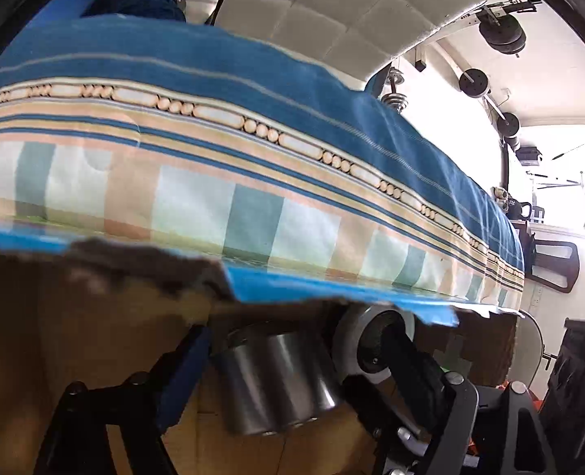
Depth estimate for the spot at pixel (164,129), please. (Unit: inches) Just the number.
4.2
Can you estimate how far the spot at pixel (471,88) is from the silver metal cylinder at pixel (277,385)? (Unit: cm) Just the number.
221.1
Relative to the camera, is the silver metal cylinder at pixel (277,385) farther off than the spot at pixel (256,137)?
no
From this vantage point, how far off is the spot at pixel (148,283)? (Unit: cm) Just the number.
12.2
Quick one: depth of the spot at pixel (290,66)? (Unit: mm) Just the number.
145
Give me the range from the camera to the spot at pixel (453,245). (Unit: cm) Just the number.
22.9
